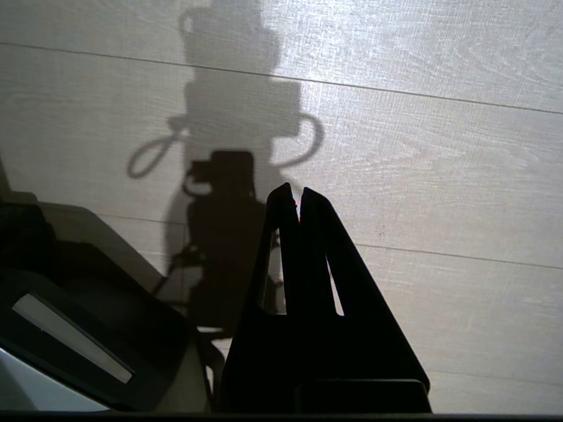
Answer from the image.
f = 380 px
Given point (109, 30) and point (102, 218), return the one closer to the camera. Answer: point (109, 30)
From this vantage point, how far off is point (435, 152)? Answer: 45.3 cm
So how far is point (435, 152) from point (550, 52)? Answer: 15.2 cm
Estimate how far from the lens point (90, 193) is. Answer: 47.2 cm
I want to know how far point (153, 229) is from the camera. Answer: 49.0 cm
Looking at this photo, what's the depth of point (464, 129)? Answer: 44.4 cm
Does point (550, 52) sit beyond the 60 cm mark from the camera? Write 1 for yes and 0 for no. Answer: 0
